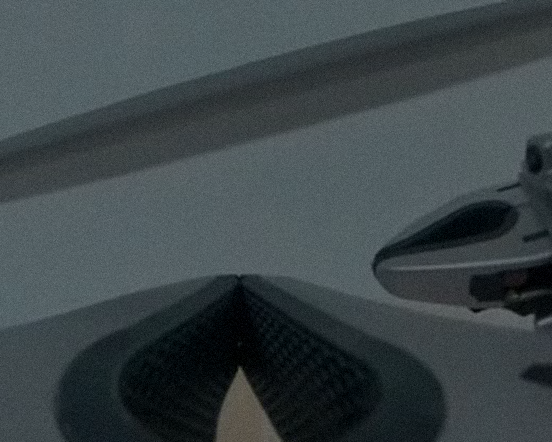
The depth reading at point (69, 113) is 69 centimetres.
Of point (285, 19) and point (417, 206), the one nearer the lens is point (285, 19).
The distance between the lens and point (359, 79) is 79 centimetres.
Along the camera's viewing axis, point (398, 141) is 80 centimetres out.
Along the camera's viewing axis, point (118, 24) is 67 centimetres out.
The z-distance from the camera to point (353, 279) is 85 centimetres.
